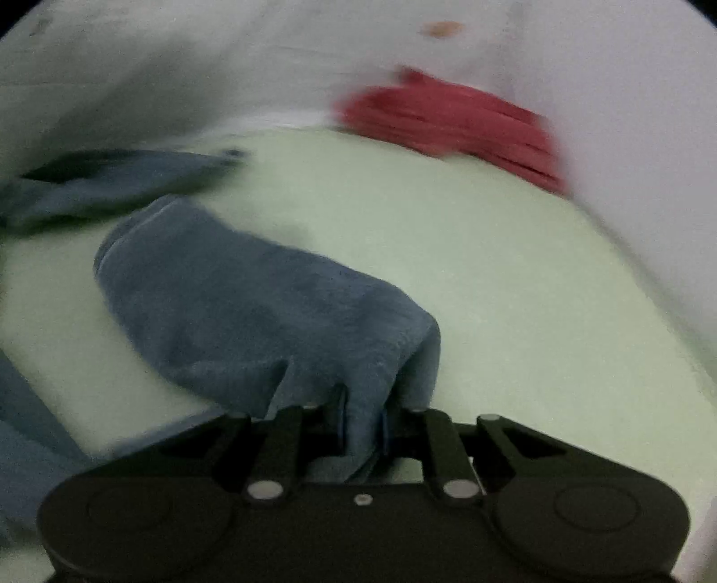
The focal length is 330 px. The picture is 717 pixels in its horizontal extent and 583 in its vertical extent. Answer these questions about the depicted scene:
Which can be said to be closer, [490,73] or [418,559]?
[418,559]

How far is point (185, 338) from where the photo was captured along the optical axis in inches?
6.03

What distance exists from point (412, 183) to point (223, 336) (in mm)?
293

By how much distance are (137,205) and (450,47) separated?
0.550 m

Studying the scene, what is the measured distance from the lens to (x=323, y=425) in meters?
0.089

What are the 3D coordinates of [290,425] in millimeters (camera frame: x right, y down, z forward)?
(-19, 30, 80)

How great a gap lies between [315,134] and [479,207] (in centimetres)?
27.3

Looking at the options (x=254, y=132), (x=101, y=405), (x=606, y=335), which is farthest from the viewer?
(x=254, y=132)

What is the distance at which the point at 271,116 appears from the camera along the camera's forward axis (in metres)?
0.452

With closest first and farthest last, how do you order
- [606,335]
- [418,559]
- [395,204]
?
[418,559] < [606,335] < [395,204]

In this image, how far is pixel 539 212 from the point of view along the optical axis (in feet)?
1.197

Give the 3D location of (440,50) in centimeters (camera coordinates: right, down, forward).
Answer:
(13.2, -45.5, 44.0)

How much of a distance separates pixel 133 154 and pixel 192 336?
356 millimetres

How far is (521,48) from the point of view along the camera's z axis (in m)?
0.401

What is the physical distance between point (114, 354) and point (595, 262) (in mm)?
468

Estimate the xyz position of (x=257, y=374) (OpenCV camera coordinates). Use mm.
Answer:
(-48, 29, 141)

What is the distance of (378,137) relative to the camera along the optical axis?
1.379 ft

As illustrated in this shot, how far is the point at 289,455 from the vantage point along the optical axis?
6.6cm

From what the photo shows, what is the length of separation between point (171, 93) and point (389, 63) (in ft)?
1.143

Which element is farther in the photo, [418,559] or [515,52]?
[515,52]

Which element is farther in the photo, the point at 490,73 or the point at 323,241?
the point at 490,73

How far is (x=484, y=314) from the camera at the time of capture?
0.239 meters

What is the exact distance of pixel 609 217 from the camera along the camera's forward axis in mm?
360
